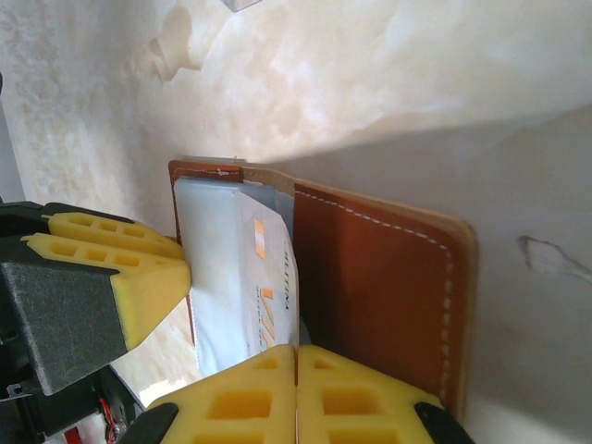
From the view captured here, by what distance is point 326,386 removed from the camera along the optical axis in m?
0.07

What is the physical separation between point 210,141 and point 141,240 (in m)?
0.06

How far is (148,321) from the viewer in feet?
0.49

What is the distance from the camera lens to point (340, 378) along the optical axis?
72 millimetres

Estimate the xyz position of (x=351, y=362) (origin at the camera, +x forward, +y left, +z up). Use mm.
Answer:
(80, -12, -30)

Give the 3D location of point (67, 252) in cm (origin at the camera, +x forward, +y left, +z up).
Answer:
(14.3, 9.0, -1.1)

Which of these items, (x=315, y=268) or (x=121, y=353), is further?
(x=121, y=353)

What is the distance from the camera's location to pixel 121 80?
0.670 ft

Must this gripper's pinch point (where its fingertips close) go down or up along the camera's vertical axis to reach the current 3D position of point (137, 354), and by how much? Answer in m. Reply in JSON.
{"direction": "down", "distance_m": 0.074}

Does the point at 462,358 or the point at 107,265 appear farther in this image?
the point at 107,265

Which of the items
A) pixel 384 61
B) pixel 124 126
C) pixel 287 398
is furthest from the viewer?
pixel 124 126

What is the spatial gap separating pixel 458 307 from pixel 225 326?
3.92 inches

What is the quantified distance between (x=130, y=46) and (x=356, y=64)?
145 millimetres

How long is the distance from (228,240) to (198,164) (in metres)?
0.04

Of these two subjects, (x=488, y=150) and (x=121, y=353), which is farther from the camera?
(x=121, y=353)

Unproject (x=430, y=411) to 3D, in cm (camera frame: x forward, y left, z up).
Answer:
(6.0, -2.3, -3.1)

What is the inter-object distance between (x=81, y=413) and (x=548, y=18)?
49.1 centimetres

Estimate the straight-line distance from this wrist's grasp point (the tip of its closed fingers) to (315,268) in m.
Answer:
0.03

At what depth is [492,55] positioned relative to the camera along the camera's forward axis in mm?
74

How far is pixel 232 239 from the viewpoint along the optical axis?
138mm

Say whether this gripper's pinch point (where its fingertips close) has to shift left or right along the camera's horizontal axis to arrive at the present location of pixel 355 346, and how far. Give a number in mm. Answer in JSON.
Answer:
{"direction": "right", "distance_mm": 18}

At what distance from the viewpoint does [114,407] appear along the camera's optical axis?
1.253ft

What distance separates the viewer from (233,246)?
139 millimetres

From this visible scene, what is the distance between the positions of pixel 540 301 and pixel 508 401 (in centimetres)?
2.8

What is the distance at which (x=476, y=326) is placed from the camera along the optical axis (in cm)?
8.9

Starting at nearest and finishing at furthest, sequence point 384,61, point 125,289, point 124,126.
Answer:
point 384,61 → point 125,289 → point 124,126

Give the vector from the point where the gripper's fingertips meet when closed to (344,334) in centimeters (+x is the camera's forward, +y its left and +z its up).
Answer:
(2.0, -1.4, 0.2)
